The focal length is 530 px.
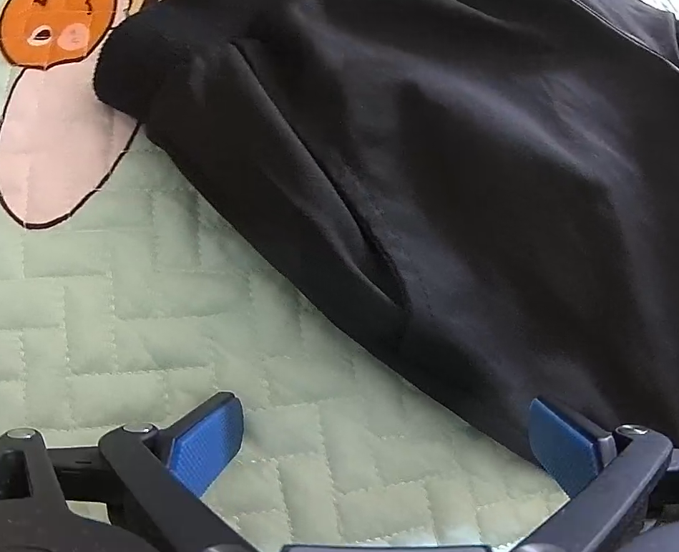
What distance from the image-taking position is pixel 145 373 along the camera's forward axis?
15.5 cm

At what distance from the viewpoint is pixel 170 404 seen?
0.154 meters

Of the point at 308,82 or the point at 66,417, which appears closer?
the point at 66,417

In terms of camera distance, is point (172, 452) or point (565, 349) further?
point (565, 349)

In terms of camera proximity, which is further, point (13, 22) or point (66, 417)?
point (13, 22)

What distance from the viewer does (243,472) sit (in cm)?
15.3

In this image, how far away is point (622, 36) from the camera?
23.6 cm

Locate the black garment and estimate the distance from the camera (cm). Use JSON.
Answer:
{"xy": [523, 124], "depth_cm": 19.6}

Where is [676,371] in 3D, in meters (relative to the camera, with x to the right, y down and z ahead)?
(0.146, 0.042, 0.197)

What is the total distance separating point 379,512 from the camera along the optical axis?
0.524 ft

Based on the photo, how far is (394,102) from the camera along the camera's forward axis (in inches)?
7.18

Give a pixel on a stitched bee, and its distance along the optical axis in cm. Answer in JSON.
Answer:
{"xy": [71, 10], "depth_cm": 19.1}

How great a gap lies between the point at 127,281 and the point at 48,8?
0.135 m

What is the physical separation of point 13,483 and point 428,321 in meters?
0.121

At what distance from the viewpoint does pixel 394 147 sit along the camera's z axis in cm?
18.1

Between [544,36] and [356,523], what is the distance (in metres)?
0.224

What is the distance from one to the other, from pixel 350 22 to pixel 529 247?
111 millimetres

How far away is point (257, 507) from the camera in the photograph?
5.93 inches

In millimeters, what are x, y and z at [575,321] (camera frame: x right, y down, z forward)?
(89, 17, 189)
